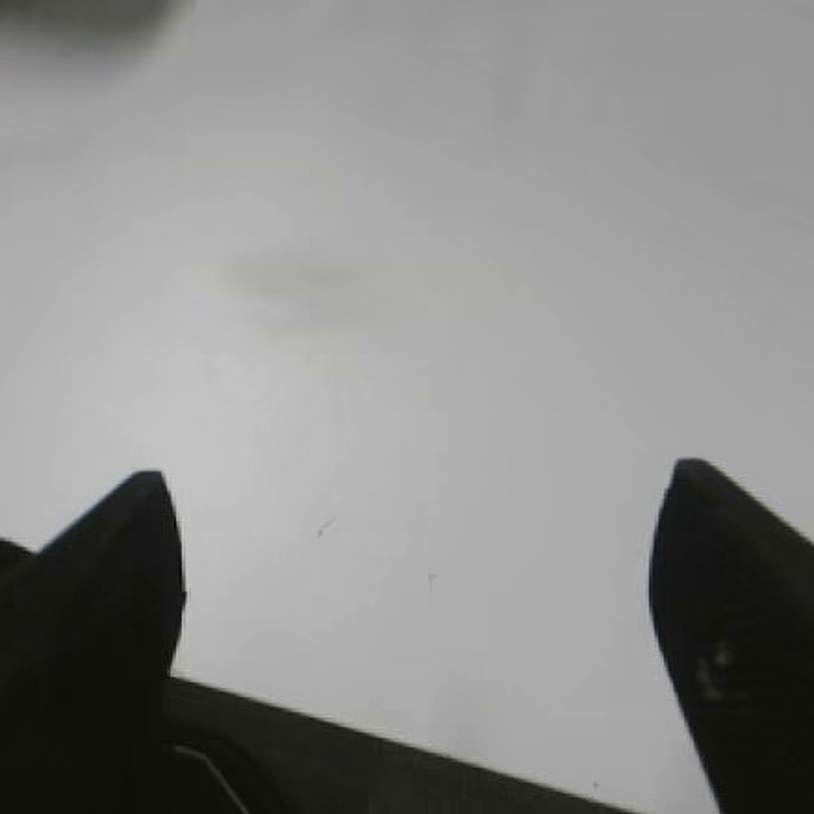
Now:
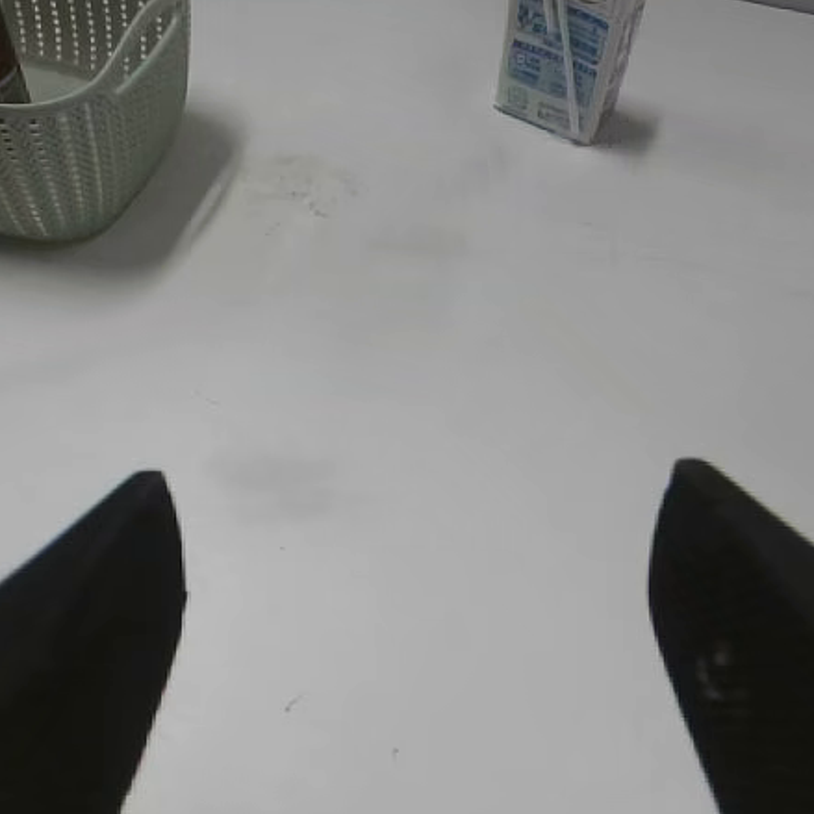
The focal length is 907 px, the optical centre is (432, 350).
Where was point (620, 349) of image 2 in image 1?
[686, 123]
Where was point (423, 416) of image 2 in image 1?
[456, 207]
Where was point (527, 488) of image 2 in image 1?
[571, 292]
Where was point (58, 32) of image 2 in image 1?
out of view
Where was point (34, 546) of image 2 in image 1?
[37, 354]
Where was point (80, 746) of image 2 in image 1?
on the gripper
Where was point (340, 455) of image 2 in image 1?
[363, 253]
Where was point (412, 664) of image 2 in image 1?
[443, 484]
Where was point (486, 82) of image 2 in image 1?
out of view
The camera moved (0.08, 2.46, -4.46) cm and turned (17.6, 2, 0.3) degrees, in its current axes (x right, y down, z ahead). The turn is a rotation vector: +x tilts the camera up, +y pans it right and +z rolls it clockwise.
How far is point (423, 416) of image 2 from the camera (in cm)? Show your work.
Match in image 1: (456, 207)
Lens distortion: small
Corrected for the turn = (456, 207) rotated by (-17.6, -2, -0.3) degrees = (424, 488)
Parallax in y = 488 - 416 = 72 px
Pixels from centre = 488 - 350 = 138 px
Depth = (focal length * move down - pixels from centre * move ahead) / parallax = (907 * 2.46 - 138 * (-4.46)) / 72 = (2231.22 - (-615.48)) / 72 = 2846.7 / 72 = 39.5 cm
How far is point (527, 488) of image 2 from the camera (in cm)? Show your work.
Match in image 1: (571, 292)
Lens distortion: small
Corrected for the turn = (571, 292) rotated by (-17.6, -2, -0.3) degrees = (542, 574)
Parallax in y = 574 - 488 = 86 px
Pixels from centre = 574 - 350 = 224 px
Depth = (focal length * move down - pixels from centre * move ahead) / parallax = (907 * 2.46 - 224 * (-4.46)) / 86 = (2231.22 - (-999.04)) / 86 = 3230.26 / 86 = 37.6 cm
